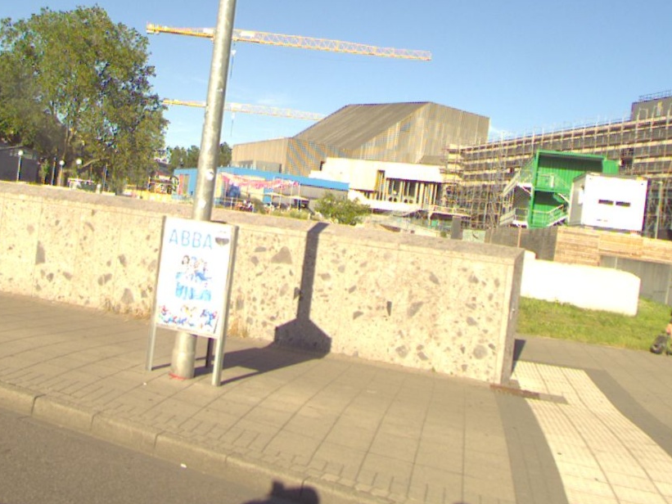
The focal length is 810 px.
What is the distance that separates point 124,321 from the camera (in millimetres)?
9754

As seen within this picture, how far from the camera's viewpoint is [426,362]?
31.2 feet

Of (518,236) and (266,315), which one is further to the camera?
(518,236)

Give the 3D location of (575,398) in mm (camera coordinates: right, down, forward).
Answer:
(2480, 1490, 9126)

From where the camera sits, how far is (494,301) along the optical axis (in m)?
9.38

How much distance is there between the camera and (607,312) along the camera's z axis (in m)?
20.6

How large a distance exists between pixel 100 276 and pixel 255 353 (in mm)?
2661

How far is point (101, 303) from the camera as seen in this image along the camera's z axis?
10.1 m

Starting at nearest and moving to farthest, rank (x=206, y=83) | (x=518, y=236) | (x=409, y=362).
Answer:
(x=206, y=83)
(x=409, y=362)
(x=518, y=236)

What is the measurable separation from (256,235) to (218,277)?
329cm

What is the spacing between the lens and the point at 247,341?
963 cm

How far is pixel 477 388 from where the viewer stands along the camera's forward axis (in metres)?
9.17

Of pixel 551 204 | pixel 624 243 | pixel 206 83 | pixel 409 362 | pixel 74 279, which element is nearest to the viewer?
pixel 206 83

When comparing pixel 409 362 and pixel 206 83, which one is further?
pixel 409 362

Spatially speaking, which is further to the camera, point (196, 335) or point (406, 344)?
point (406, 344)

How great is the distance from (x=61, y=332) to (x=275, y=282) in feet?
9.26

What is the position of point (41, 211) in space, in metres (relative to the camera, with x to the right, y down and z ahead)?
(-3.89, -0.51, 10.21)

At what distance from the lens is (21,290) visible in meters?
10.3

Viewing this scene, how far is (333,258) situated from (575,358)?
4553 millimetres

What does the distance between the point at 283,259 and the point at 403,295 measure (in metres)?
1.45

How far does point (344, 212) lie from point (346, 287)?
41.5 m

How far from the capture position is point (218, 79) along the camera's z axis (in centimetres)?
642

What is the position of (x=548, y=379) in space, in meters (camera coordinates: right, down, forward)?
(2.48, 1.44, 10.21)
